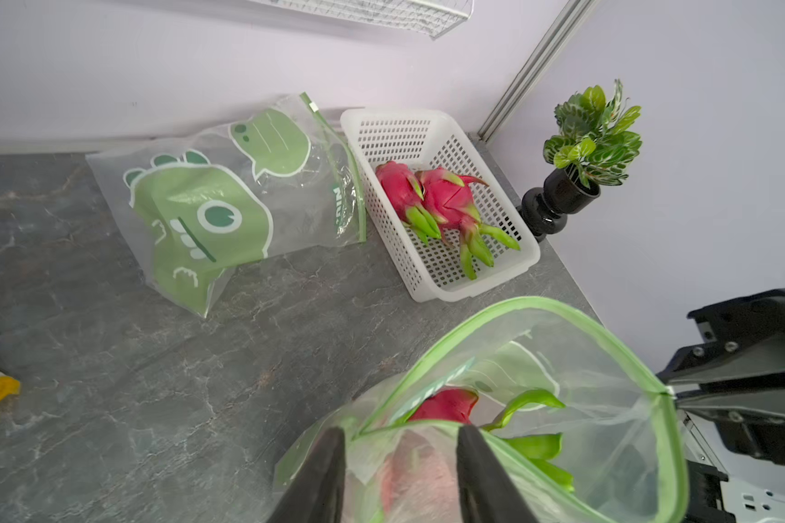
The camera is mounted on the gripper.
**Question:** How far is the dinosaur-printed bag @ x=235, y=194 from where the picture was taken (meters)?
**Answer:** 0.371 metres.

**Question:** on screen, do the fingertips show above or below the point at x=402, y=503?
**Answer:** Above.

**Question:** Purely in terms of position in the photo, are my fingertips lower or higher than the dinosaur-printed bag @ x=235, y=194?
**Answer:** Lower.

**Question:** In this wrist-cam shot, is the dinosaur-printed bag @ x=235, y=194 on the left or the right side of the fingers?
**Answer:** Left.

